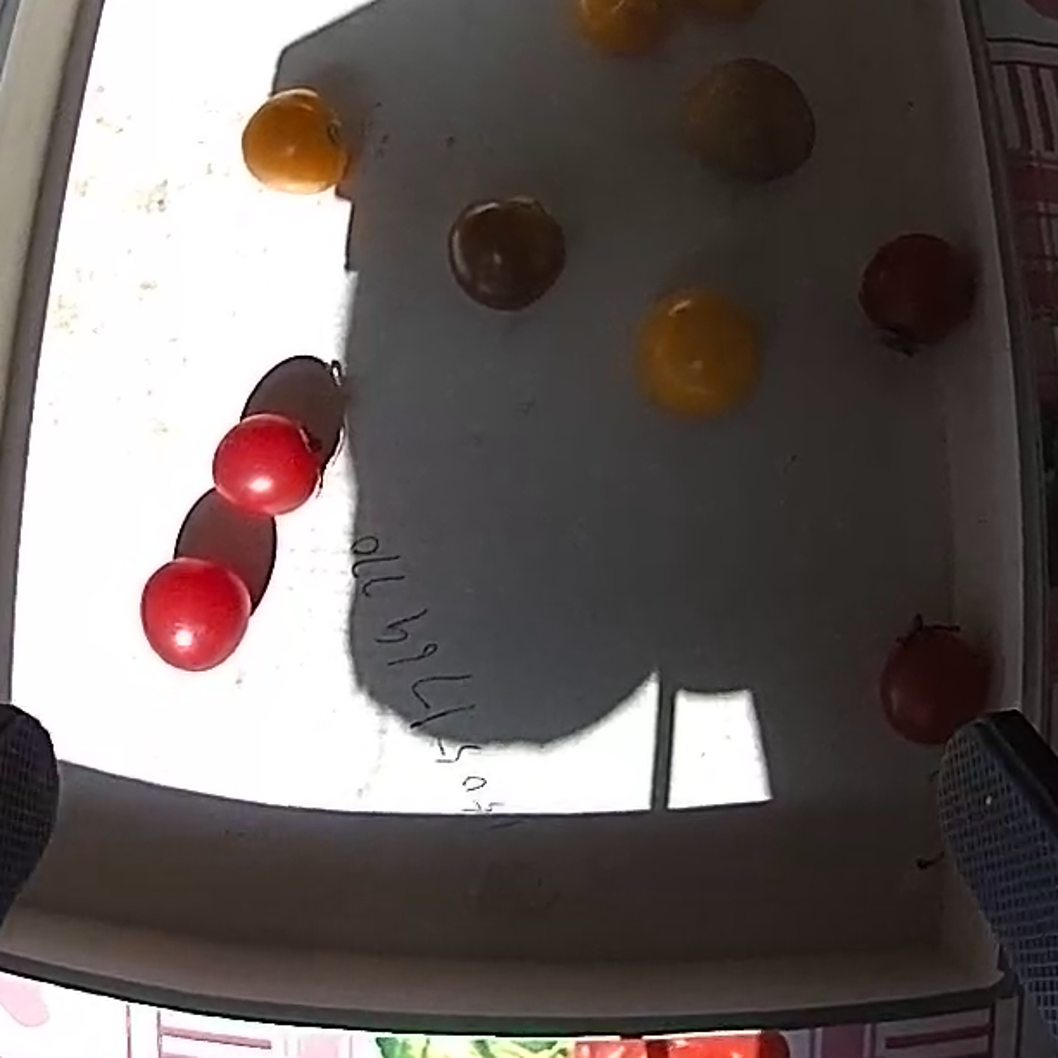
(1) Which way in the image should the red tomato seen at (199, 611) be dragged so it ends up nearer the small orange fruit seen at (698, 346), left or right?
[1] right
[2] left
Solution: 1
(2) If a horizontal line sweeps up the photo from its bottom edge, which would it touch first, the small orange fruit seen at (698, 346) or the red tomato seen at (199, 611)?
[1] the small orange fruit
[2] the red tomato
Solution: 2
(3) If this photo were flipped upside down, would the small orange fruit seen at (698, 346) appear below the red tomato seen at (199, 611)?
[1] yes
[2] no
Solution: 1
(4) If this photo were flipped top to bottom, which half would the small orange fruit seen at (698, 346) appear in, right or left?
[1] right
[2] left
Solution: 1
